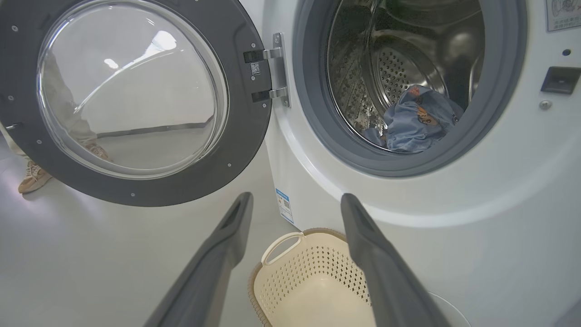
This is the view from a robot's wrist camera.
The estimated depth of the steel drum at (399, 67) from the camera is 64.2 cm.
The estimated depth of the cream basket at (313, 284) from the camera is 56.7 cm.
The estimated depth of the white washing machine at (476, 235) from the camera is 28.1 cm.
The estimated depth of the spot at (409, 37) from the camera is 58.6 cm.
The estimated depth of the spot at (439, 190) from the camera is 31.4 cm.
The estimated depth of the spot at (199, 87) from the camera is 40.7 cm.
